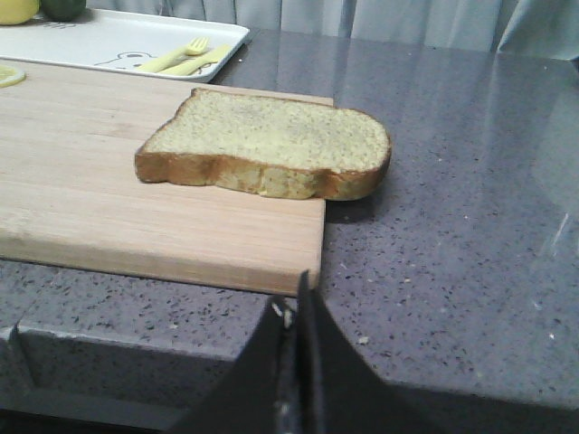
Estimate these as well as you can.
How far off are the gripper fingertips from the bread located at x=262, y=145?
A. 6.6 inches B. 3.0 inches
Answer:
A
